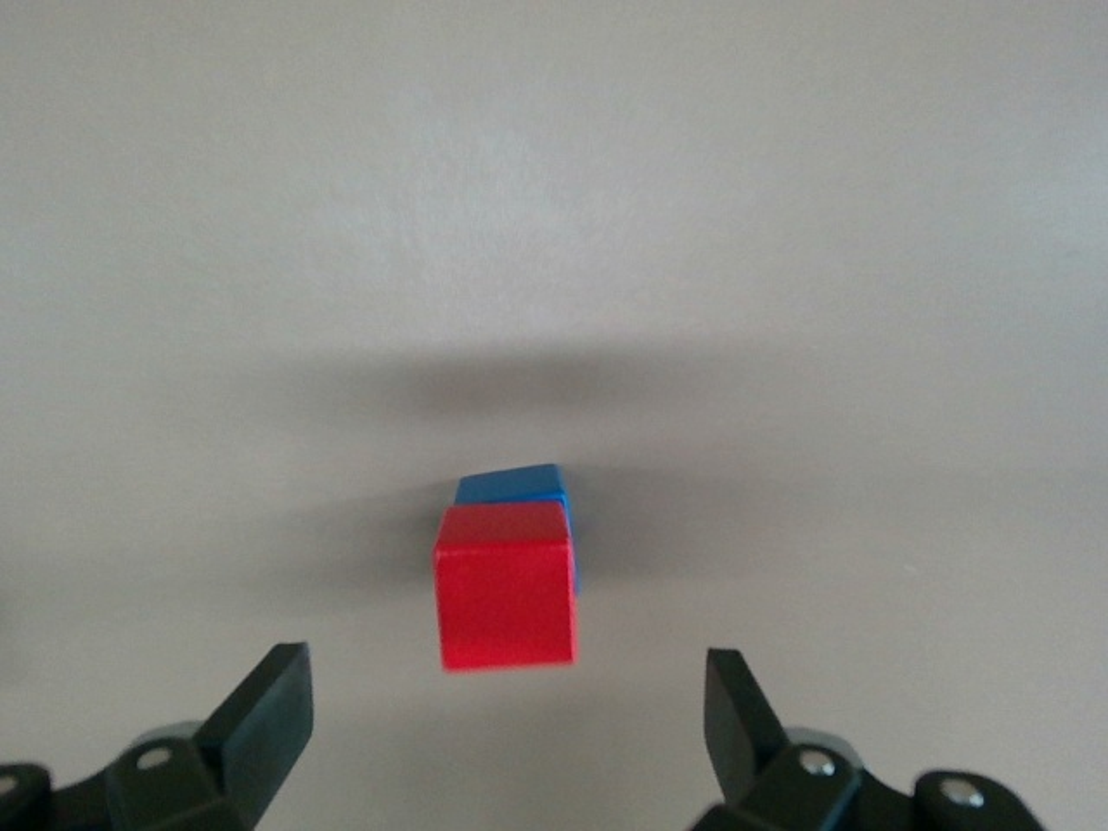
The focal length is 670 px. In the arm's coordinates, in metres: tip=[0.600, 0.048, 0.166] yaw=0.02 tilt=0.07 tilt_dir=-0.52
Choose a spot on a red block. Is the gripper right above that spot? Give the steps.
Red block: pixel (506, 584)
Where the gripper would land: (512, 554)
Error right in the picture ≈ -0.002 m
Error up in the picture ≈ -0.012 m
Picture right, in the arm's axes = (cos(yaw), sin(yaw)) = (cos(0.02), sin(0.02)) = (1.000, 0.020)
Picture up, in the arm's axes = (-sin(yaw), cos(yaw)) = (-0.020, 1.000)
Move = error right × picture right + error up × picture up = -0.002 × (1.000, 0.020) + (-0.012) × (-0.020, 1.000) = (-0.002, -0.012) m
Goal = tip + move = (0.600, 0.048) + (-0.002, -0.012) = (0.598, 0.036) m
Length of the move = √((-0.002)² + (-0.012)²) = 0.012 m
Lined up (within 0.02 m)? 0.012 < 0.02, so yes
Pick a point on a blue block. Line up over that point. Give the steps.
Blue block: pixel (513, 483)
Where the gripper would land: (512, 554)
Error right in the picture ≈ 0.001 m
Error up in the picture ≈ 0.007 m
Picture right, in the arm's axes = (cos(yaw), sin(yaw)) = (cos(0.02), sin(0.02)) = (1.000, 0.020)
Picture up, in the arm's axes = (-sin(yaw), cos(yaw)) = (-0.020, 1.000)
Move = error right × picture right + error up × picture up = 0.001 × (1.000, 0.020) + 0.007 × (-0.020, 1.000) = (0.001, 0.007) m
Goal = tip + move = (0.600, 0.048) + (0.001, 0.007) = (0.601, 0.055) m
Length of the move = √(0.001² + 0.007²) = 0.007 m
Lined up before the move (within 0.02 m)? 0.007 < 0.02, so yes
